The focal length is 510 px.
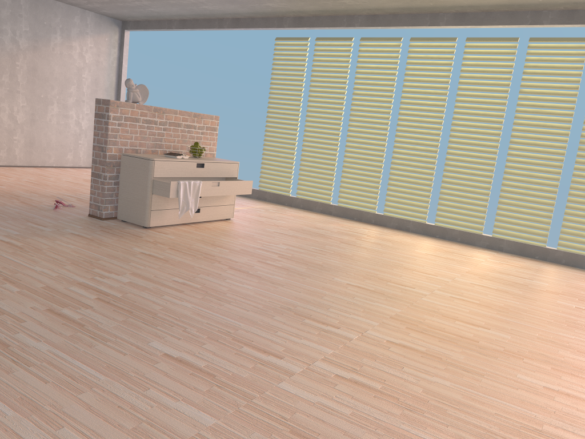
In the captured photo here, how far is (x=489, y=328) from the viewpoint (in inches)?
114

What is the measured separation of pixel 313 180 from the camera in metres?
6.69

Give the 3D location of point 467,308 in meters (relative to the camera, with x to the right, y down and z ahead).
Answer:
(1.11, 0.57, 3.22)

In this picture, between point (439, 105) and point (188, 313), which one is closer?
point (188, 313)

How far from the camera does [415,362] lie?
2.31 meters

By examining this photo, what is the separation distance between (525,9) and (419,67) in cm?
121

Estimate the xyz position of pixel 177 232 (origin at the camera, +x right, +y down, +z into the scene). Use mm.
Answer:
(-996, 116, 4383)

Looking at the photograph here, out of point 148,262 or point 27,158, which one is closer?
point 148,262

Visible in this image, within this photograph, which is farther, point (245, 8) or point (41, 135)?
point (41, 135)

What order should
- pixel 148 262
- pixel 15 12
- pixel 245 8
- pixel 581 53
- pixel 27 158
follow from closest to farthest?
pixel 148 262, pixel 581 53, pixel 245 8, pixel 15 12, pixel 27 158

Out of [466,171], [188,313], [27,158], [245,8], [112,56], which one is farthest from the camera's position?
[112,56]

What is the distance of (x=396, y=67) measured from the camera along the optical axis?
596 cm

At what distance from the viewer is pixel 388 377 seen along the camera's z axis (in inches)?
83.7

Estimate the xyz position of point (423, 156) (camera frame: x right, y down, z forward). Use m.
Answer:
(1.51, -0.73, 5.84)

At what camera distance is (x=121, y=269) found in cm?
315

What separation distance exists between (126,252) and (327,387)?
2.08 metres

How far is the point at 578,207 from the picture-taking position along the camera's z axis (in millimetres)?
5037

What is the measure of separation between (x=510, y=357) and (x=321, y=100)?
465cm

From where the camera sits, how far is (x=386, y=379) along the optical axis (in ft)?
6.89

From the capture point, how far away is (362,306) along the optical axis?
3.01 meters

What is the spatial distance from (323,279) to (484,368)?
137 centimetres

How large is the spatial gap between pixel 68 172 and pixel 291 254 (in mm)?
4935

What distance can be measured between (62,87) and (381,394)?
7522 mm
